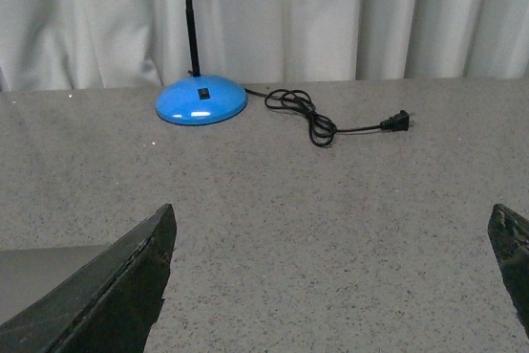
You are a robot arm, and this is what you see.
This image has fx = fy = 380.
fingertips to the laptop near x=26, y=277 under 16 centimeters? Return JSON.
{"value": false}
